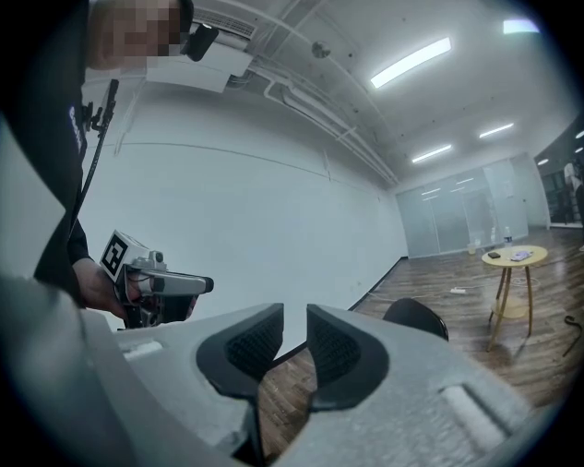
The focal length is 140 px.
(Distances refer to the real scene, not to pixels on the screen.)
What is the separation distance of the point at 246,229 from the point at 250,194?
0.34 meters

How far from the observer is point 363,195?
2.83 metres

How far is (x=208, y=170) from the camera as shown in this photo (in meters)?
1.04

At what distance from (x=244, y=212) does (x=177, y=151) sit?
0.81m

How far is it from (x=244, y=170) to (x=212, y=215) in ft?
1.83

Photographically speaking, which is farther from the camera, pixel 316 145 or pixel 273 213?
pixel 316 145

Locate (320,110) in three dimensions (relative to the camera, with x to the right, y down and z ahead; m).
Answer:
(0.353, -1.560, 1.400)

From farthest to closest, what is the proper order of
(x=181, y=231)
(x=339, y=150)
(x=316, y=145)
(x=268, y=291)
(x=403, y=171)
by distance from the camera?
(x=403, y=171), (x=339, y=150), (x=316, y=145), (x=268, y=291), (x=181, y=231)

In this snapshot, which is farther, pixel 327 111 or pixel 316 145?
pixel 316 145

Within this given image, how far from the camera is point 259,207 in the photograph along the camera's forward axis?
128.9 centimetres

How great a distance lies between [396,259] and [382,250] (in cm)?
123.2

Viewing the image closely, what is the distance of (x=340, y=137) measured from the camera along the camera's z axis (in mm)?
1852

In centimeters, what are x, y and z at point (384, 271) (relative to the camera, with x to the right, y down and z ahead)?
(211.5, 88.1, 277.9)

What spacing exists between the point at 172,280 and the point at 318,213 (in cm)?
171.3

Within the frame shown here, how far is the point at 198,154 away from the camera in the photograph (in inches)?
39.55

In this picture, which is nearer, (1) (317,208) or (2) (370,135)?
(1) (317,208)

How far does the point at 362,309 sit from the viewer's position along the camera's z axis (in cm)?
177.1

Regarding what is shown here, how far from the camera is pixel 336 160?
2386 mm

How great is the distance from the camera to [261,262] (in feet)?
3.92

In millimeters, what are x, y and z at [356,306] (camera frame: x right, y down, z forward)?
(999, 1142, 1894)

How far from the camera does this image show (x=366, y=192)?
2.98 metres

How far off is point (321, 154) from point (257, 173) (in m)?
1.36

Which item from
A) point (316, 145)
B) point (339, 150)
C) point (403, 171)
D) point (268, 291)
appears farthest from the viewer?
point (403, 171)
